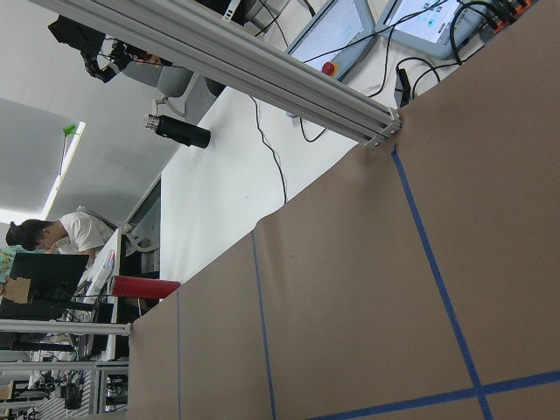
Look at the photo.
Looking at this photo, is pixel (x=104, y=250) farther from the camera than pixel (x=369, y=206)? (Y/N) Y.
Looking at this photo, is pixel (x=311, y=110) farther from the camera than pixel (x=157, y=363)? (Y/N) N.
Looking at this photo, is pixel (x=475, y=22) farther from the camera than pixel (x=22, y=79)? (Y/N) N.
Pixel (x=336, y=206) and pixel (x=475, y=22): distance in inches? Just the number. 14.4
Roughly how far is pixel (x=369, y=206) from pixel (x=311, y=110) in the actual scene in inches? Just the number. 7.3
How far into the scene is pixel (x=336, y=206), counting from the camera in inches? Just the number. 27.8
